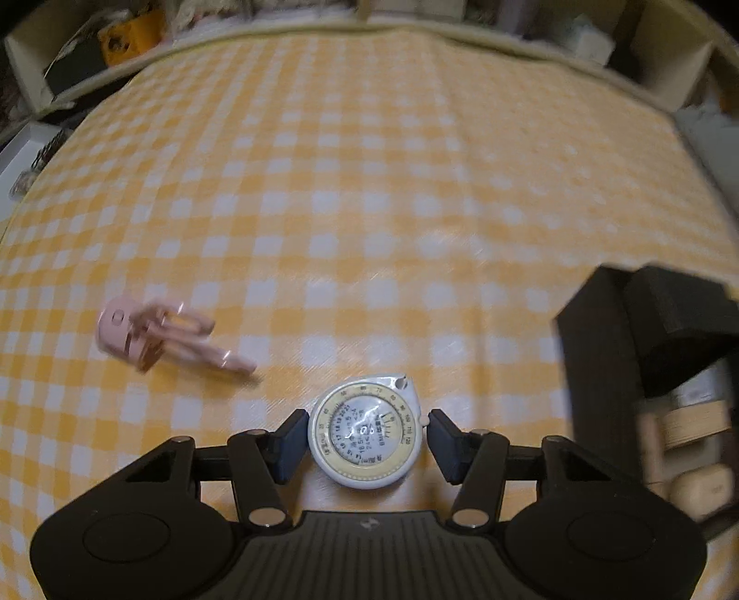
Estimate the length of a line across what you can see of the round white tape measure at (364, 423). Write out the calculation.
Physical size ≈ 5.7 cm
Opposite edges: (361, 378), (369, 489)
Size in the image = √((369 - 361)² + (489 - 378)²) = 111 px
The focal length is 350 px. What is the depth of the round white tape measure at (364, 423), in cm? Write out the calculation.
Distance = focal length · physical size / size in the image = 350 · 5.7 / 111 = 18.0 cm
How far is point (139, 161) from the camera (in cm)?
27.2
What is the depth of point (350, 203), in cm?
26.9
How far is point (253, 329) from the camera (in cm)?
22.3
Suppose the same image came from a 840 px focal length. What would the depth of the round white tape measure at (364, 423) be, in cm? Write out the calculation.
Distance = focal length · physical size / size in the image = 840 · 5.7 / 111 = 43.1 cm
